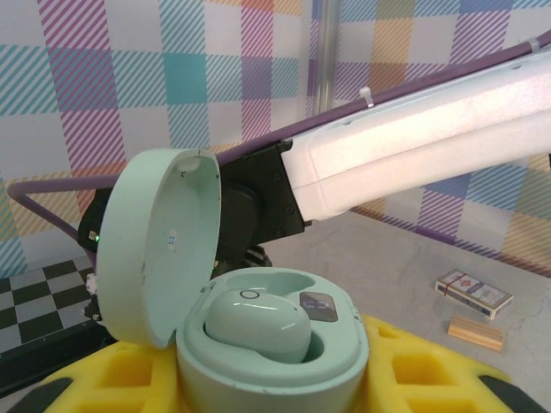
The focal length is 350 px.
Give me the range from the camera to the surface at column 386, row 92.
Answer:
21.5 cm
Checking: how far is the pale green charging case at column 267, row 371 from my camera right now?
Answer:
5.5 cm
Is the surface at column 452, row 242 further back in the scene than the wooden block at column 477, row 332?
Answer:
yep
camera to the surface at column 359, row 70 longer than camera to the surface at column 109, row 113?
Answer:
yep
